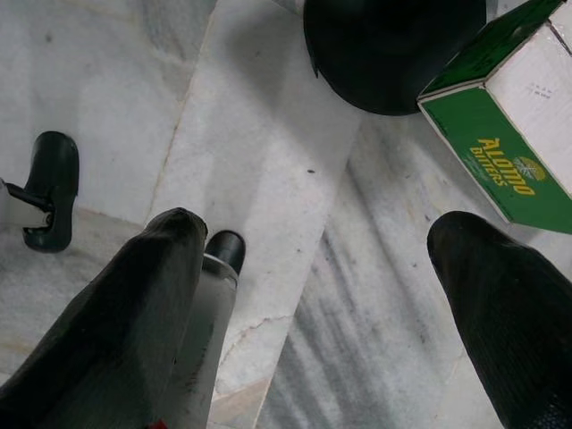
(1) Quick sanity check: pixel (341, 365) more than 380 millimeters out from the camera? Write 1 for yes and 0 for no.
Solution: 1
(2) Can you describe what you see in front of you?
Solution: I'm looking down at a pale marble floor with grey veining, with my two dark gripper fingers reaching in from the bottom corners. A green and white box with yellow lettering is at the upper right, beside a round black object at the top. On the left there is a small dark object, and a clear item with a black end lies partly behind my left finger.
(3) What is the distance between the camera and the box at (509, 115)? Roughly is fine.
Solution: 391 millimeters
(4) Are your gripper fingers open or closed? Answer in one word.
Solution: Open
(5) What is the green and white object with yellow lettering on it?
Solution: A cardboard box
